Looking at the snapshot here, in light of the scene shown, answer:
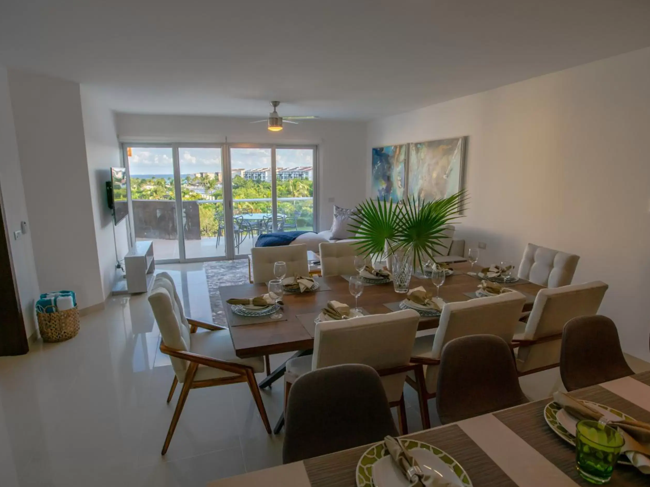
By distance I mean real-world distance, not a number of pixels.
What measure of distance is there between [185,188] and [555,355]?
5.65m

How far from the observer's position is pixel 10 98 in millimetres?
3204

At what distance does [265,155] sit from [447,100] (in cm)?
318

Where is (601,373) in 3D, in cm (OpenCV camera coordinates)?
(129, 61, 175)

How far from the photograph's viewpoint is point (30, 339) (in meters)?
3.28

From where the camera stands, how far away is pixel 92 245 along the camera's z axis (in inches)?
153

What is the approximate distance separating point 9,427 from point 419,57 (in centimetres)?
385

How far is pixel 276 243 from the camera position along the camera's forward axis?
568cm

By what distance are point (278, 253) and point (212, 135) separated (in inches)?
151

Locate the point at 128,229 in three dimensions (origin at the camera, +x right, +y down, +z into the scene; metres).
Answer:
(-3.20, -0.24, 5.79)

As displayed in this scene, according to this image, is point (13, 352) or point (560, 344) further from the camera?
point (13, 352)

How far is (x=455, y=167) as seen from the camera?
4.66 metres

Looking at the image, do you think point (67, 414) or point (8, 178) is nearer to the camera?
point (67, 414)

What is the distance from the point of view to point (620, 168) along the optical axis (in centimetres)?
297

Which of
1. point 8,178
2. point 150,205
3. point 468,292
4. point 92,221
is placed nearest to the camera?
point 468,292

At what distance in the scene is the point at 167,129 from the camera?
18.9 feet

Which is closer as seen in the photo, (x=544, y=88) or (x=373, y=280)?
(x=373, y=280)

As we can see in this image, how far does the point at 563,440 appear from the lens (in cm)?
109

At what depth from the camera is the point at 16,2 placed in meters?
1.84

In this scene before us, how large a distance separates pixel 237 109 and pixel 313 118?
3.69 feet

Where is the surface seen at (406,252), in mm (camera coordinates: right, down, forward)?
(628, 68, 2841)

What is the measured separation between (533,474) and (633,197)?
2.83m

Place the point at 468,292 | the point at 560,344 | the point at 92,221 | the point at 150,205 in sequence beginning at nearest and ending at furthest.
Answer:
1. the point at 560,344
2. the point at 468,292
3. the point at 92,221
4. the point at 150,205
